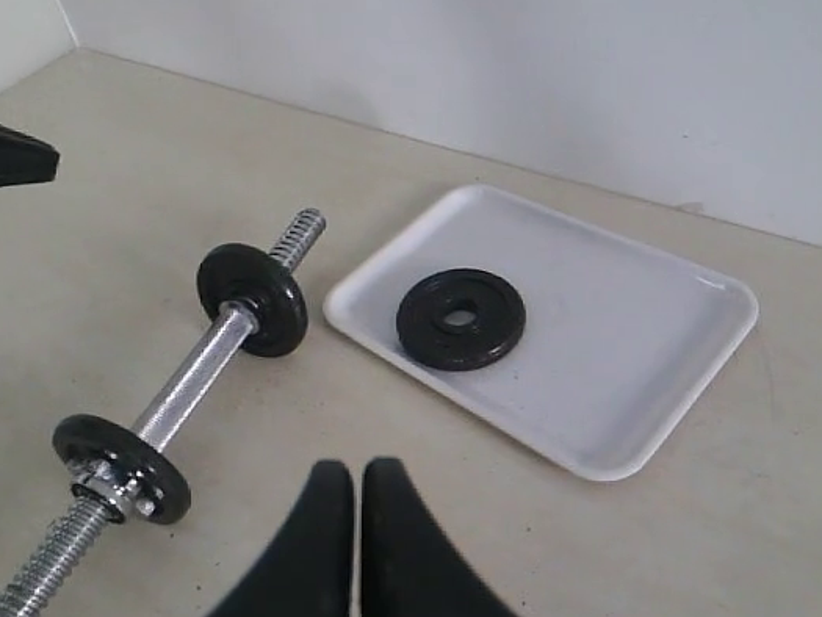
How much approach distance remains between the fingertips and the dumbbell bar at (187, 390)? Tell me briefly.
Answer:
Approx. 344 millimeters.
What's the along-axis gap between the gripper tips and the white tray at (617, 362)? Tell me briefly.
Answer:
370 millimeters or so.
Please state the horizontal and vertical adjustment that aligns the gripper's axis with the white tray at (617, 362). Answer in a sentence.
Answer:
To line the gripper up with the white tray at (617, 362) in its own frame, it should move 175 millimeters to the right and 145 millimeters down.
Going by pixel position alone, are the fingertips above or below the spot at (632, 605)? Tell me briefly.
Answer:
The fingertips appear above the spot at (632, 605) in the frame.
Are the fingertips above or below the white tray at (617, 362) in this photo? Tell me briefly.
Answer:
The fingertips appear below the white tray at (617, 362) in the photo.
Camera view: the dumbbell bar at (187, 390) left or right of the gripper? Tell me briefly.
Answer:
Going by the photo, left.
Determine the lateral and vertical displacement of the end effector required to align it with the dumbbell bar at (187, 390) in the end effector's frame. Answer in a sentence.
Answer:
Shift 109 millimeters to the left and 152 millimeters down.
